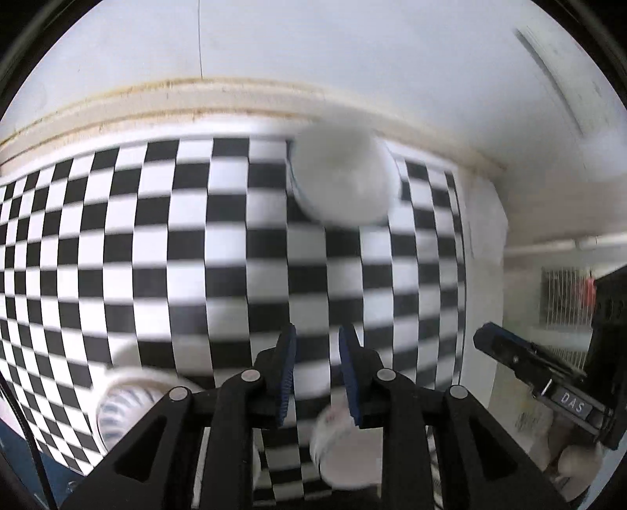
Operator: In this picture, how far from the camera is the point at (426, 293)? (in centimetres) Format: JSON
Robot: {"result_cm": 31.8}
Operator: In this picture, how far from the camera is the point at (350, 81)? (in centimetres) Format: JSON
Robot: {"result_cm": 21.5}
Operator: In this picture, how far from the camera is the point at (419, 361)? (in centimetres) Format: JSON
Robot: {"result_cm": 31.1}
Operator: In this picture, how far from the camera is the point at (135, 148)? (in centimetres) Format: JSON
Robot: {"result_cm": 20.7}
Operator: In this picture, how far from the camera is the point at (144, 321)? (in centimetres) Format: JSON
Robot: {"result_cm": 21.0}
Operator: In this picture, how far from the camera is the point at (445, 385)? (in centimetres) Format: JSON
Robot: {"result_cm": 32.9}
